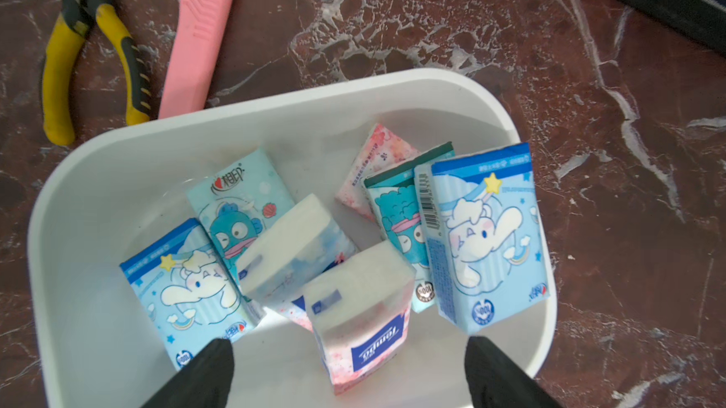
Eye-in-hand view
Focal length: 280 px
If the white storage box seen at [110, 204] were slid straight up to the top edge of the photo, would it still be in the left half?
yes
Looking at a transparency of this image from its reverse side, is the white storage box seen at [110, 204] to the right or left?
right
